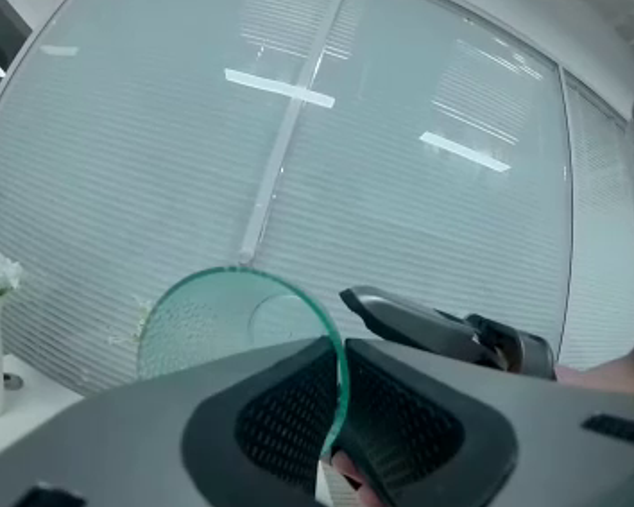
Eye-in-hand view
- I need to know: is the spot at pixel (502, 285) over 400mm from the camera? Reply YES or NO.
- YES
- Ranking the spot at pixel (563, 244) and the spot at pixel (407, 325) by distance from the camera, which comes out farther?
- the spot at pixel (563, 244)
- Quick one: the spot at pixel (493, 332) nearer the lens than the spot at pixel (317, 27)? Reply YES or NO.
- YES
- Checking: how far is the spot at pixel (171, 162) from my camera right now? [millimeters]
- 643mm
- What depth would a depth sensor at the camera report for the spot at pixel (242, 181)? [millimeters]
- 662mm
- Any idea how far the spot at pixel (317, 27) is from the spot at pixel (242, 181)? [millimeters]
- 580mm
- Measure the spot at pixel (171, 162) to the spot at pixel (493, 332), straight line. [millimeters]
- 756mm
